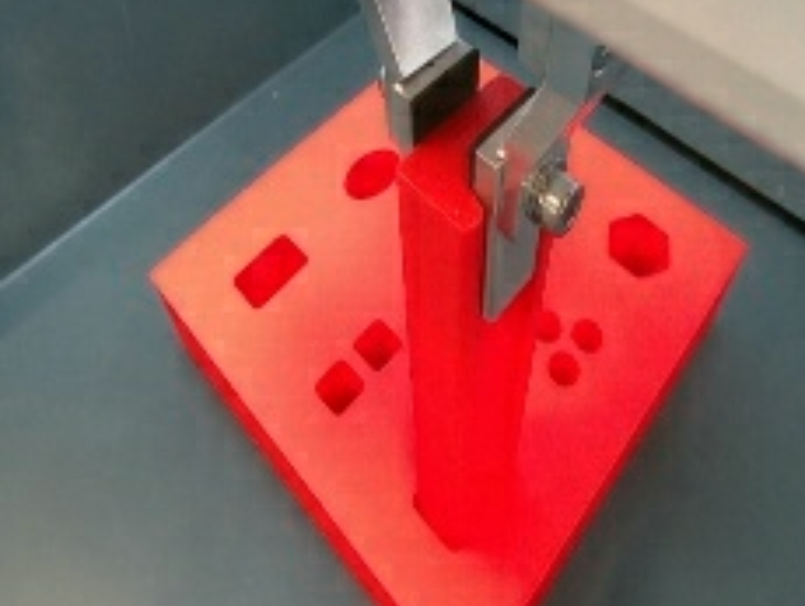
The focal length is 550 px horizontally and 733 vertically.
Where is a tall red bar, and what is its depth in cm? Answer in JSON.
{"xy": [467, 373], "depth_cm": 15.5}
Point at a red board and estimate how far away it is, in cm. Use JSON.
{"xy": [292, 299], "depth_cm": 27.8}
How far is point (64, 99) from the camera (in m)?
0.35
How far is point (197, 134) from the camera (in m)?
0.41
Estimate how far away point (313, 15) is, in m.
0.45
